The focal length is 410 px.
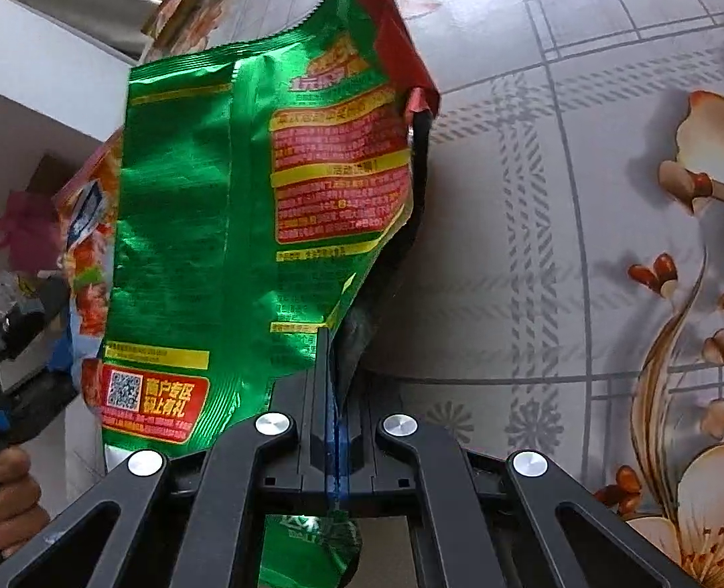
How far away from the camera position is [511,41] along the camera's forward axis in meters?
0.193

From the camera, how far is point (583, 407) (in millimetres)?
152

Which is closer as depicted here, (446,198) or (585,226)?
(585,226)

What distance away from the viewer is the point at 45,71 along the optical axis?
2.245ft

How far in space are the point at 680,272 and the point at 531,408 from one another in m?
0.087

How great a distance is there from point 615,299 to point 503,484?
114 mm

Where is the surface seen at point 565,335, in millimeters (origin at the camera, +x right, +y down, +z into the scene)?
(87, 20, 162)

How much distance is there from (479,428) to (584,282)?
0.261 feet

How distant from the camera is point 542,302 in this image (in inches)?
6.71

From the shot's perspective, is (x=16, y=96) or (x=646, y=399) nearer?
(x=646, y=399)

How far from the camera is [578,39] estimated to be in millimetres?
169

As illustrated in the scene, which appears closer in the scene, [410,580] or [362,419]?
[362,419]

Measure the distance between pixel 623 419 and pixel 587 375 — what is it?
0.086 feet

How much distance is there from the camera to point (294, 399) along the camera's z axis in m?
0.098

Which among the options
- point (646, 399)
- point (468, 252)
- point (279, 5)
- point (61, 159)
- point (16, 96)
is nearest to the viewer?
point (646, 399)

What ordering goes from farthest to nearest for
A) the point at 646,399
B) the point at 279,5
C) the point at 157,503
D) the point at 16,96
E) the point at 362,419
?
the point at 16,96
the point at 279,5
the point at 646,399
the point at 362,419
the point at 157,503

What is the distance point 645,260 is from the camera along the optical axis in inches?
5.67

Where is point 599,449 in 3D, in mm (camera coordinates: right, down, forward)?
(99, 68, 144)

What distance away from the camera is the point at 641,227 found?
0.480ft

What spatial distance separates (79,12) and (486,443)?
133.9 centimetres

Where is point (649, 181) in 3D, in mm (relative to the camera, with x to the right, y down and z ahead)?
(129, -45, 145)

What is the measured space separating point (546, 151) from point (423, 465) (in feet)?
0.535

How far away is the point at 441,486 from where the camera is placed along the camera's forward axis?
0.069 meters
